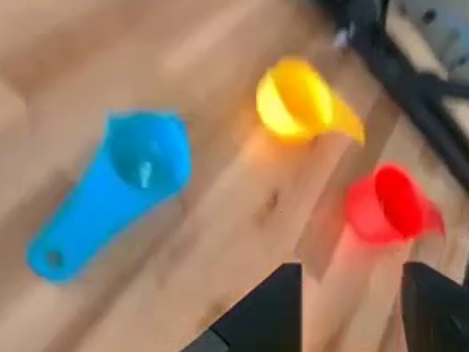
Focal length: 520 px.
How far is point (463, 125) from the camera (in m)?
0.771
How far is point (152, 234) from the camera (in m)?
0.375
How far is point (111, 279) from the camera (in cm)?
34.3
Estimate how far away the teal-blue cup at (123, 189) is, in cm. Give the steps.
Real size ≈ 13.6 cm
Opposite edges: (64, 281), (172, 114)
Size in pixels = sqrt((172 - 64)^2 + (281 - 114)^2) = 199 px
Depth = focal length * real size / size in pixels = 520 * 13.6 / 199 = 35.5 cm
